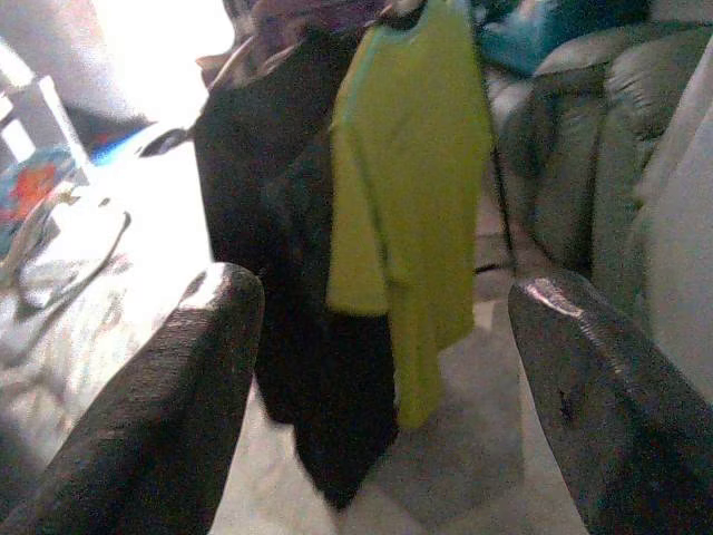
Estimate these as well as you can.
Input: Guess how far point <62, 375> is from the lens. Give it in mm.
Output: 1132 millimetres
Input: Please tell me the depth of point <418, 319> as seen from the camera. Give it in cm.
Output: 57.0 centimetres
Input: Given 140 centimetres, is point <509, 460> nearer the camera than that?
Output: yep
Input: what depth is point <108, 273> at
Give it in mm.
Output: 1470 millimetres
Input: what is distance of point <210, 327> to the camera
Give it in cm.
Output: 7.4 centimetres
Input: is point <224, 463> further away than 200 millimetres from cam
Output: nope
